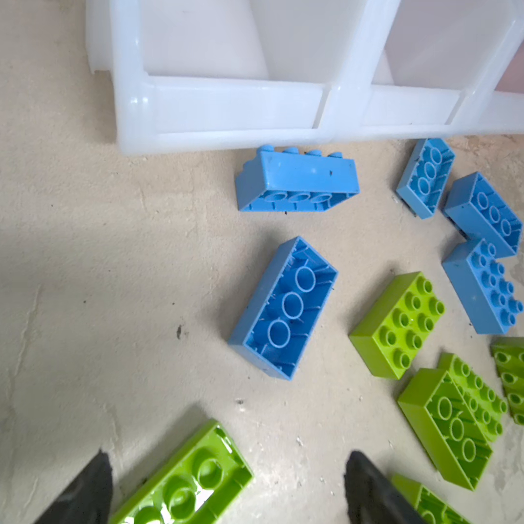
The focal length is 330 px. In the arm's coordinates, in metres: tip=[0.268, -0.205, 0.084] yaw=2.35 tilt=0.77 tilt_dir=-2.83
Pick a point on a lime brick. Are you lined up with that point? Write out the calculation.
Lime brick: pixel (179, 502)
Where the gripper would land if it went straight down: (164, 421)
Gap right in the image ≈ 0.006 m
Gap up in the image ≈ -0.031 m
Image right, in the arm's axes = (cos(yaw), sin(yaw)) = (cos(2.35), sin(2.35)) = (-0.703, 0.711)
Image up, in the arm's axes = (-sin(yaw), cos(yaw)) = (-0.711, -0.703)
Move = gap right · image right + gap up · image up = 0.006 · (-0.703, 0.711) + (-0.031) · (-0.711, -0.703) = (0.018, 0.026) m
Goal = tip + move = (0.268, -0.205) + (0.018, 0.026) = (0.286, -0.179) m
Distance to move = √(0.018² + 0.026²) = 0.032 m
Lined up (within 0.02 m)? 0.032 ≥ 0.02, so no
